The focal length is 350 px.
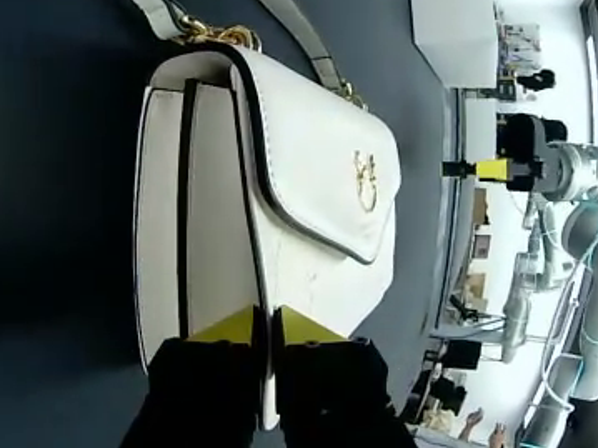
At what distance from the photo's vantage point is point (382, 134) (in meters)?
0.197

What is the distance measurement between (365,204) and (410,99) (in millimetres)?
418

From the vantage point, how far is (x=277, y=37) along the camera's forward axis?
0.208 m

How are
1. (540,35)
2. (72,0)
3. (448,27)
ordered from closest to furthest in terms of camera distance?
(72,0), (448,27), (540,35)

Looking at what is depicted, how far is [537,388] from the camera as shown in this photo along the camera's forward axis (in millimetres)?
3681

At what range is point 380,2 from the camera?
0.379 m

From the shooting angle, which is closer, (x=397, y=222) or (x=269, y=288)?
(x=269, y=288)

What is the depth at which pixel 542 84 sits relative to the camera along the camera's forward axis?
4026 mm

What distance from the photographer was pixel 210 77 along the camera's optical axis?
11.6 centimetres

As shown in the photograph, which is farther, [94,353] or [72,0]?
[94,353]

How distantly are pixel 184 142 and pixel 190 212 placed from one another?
26 mm

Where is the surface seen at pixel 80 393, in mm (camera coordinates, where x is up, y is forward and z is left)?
(-78, 120, 92)

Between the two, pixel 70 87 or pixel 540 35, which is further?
pixel 540 35

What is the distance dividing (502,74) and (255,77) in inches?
228.17

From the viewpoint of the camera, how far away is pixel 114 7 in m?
0.110

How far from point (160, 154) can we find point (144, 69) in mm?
40

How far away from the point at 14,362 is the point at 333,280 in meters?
0.145

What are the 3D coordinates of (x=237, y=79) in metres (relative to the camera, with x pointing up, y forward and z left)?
(0.046, 0.103, 0.019)

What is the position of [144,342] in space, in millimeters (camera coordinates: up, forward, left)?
(-54, 140, 67)

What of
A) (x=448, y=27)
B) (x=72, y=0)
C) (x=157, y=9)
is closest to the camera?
(x=72, y=0)

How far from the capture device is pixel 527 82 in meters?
4.188

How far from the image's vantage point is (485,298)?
4.338 m

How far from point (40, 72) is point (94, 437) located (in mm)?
162
